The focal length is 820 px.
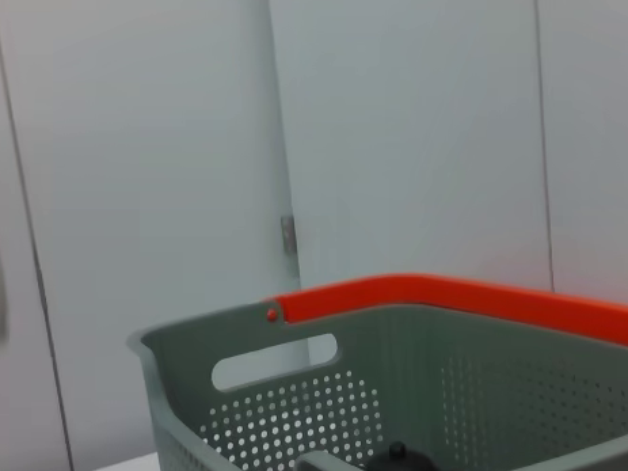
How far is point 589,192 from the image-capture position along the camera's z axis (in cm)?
52.2

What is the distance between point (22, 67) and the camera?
0.757 metres

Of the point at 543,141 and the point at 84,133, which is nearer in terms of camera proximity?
the point at 543,141

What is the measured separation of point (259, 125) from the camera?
84.7 cm

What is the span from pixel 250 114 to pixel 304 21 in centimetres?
12.0

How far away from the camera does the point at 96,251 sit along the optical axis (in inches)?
31.78

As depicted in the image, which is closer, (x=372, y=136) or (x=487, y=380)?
(x=487, y=380)

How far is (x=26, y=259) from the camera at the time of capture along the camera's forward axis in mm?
784

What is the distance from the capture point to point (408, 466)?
2.054 feet

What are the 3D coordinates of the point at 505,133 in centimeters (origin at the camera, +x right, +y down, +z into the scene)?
(13.5, -7.2, 58.0)

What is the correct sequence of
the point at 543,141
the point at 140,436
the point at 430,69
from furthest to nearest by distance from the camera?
1. the point at 140,436
2. the point at 430,69
3. the point at 543,141

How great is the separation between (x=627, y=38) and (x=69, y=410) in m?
0.617

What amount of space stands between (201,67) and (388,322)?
33.3cm

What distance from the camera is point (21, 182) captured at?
772 millimetres

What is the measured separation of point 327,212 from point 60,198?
25.5 centimetres

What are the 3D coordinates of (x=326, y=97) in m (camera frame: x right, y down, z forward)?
(0.011, -0.128, 0.760)

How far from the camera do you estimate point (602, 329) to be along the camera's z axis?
499mm

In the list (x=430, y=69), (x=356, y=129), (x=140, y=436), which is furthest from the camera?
(x=140, y=436)

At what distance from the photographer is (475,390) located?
608mm

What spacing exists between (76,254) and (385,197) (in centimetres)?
31.0

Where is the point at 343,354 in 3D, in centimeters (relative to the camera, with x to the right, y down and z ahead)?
(2.4, 9.5, 65.0)

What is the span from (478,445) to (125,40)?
0.488 meters

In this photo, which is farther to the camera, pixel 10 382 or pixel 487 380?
pixel 10 382
